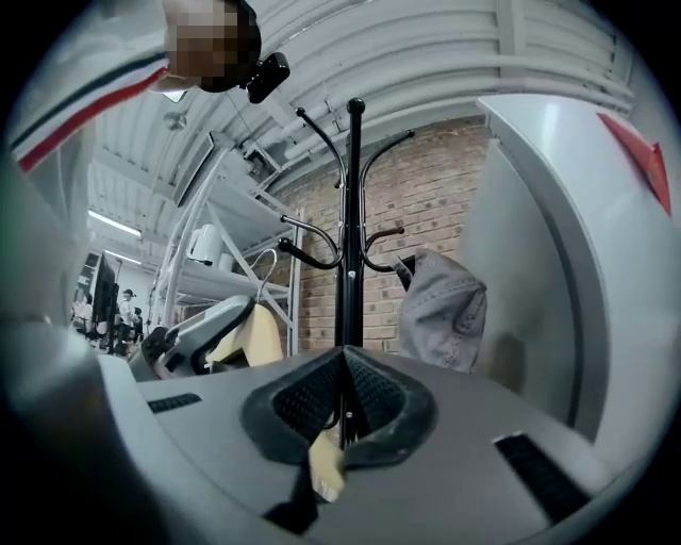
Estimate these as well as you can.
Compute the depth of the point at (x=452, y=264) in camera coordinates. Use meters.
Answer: approximately 0.186 m
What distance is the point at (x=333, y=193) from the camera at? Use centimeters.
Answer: approximately 109.6 cm
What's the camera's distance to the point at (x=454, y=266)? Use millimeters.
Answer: approximately 181 mm
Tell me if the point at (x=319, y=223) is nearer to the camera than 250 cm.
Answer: yep
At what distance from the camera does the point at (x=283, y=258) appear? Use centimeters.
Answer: approximately 115.5 cm
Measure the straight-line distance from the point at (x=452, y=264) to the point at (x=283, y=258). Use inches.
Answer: approximately 44.7 in
